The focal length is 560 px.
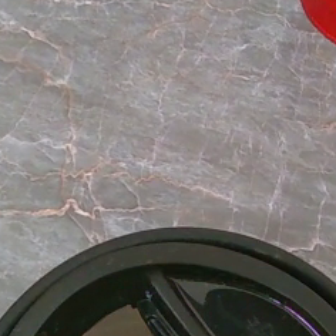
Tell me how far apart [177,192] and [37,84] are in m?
0.09

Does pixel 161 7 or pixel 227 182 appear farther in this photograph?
pixel 161 7

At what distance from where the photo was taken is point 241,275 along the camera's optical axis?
101 millimetres

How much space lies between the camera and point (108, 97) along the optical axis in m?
0.27

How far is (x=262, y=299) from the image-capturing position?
3.94 inches

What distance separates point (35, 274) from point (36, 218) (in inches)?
0.98

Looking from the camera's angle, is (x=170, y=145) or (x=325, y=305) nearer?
(x=325, y=305)

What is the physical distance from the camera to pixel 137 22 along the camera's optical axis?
0.966 ft

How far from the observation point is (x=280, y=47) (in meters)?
0.29

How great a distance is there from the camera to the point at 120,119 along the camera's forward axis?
0.865ft

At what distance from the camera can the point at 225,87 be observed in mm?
274

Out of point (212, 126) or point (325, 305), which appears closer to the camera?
point (325, 305)

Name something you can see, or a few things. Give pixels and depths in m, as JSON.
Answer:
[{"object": "takeout coffee", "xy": [162, 316], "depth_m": 0.100}]

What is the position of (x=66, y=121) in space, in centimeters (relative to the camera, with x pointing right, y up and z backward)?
(-4.7, 2.1, -26.2)

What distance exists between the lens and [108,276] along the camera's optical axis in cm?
9.9

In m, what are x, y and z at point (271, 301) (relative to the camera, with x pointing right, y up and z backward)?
(0.019, -0.024, -0.100)

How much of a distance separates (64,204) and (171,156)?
52mm

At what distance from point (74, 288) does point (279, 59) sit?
0.705 feet
